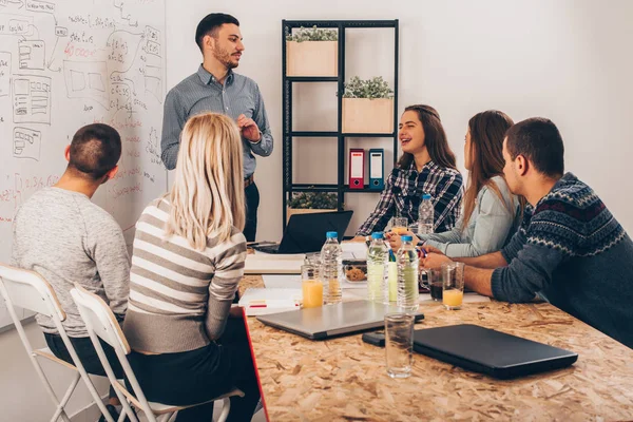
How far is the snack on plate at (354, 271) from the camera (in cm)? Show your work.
Opposite edges: (343, 271), (367, 271)
Real size ~ 7.7 cm
Apparent size = 367 - 343 = 24 px
Focal length ~ 710 px
Depth = focal length * real size / apparent size = 710 * 7.7 / 24 = 227.8 cm
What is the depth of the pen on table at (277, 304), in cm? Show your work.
Opposite edges: (248, 304), (299, 303)
Real size ~ 14.0 cm
Apparent size = sqrt((299 - 248)**2 + (304 - 303)**2) = 51 px
Depth = focal length * real size / apparent size = 710 * 14.0 / 51 = 194.9 cm
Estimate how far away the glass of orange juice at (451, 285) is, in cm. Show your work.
Opposite edges: (453, 262), (453, 310)
Real size ~ 13.3 cm
Apparent size = 310 - 262 = 48 px
Depth = focal length * real size / apparent size = 710 * 13.3 / 48 = 196.7 cm
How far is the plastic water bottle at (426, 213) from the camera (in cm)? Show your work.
Opposite edges: (425, 193), (425, 234)
Real size ~ 19.6 cm
Apparent size = 234 - 193 = 41 px
Depth = focal length * real size / apparent size = 710 * 19.6 / 41 = 339.4 cm
